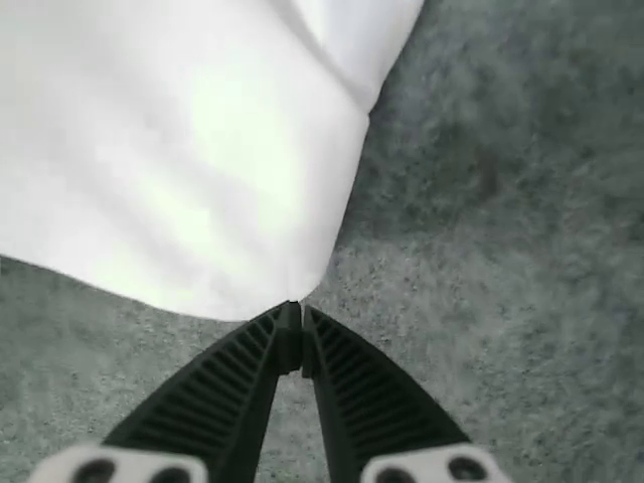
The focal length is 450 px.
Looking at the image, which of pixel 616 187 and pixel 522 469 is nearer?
pixel 616 187

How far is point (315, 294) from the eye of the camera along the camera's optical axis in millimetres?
163

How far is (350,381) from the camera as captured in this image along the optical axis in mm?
98

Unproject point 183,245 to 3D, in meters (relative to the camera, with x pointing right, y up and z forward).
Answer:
(-0.049, -0.001, 0.151)

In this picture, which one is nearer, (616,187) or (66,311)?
(616,187)

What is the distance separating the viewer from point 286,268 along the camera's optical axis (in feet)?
0.49

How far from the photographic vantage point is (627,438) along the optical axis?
192 millimetres

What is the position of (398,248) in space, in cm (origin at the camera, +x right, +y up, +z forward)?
(2.3, -0.2, 15.3)

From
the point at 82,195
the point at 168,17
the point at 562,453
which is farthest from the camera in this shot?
the point at 562,453

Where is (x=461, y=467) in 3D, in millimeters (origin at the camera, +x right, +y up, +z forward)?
(21, -36, 73)

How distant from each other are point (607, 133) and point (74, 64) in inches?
6.08

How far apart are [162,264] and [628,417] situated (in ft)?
0.63

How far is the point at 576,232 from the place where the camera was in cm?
14.9

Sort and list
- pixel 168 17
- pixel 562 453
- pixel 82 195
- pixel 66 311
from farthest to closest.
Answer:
pixel 562 453
pixel 66 311
pixel 82 195
pixel 168 17

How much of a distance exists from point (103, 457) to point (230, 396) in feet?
0.09

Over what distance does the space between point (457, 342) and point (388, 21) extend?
11.3 centimetres

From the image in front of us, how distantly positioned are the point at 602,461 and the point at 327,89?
0.645 ft

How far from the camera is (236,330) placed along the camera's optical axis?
4.54 inches

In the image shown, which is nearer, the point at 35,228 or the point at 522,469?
the point at 35,228

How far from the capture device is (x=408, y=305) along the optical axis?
164mm

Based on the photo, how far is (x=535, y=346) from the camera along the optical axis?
0.17 metres

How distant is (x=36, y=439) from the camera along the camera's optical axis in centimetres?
19.7

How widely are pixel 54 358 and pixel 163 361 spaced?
44 mm
